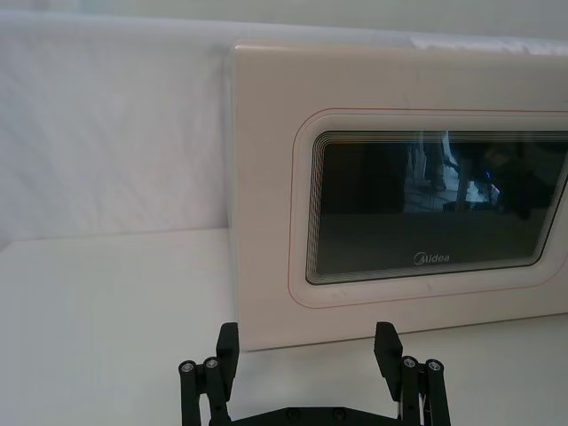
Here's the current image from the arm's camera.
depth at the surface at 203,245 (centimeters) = 50.6
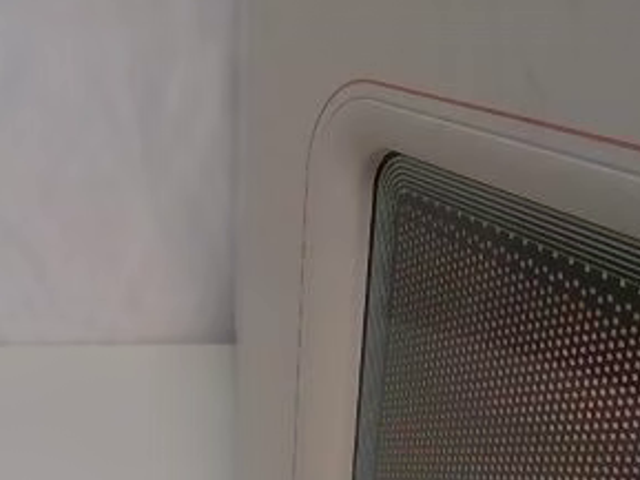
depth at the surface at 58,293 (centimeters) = 54.9
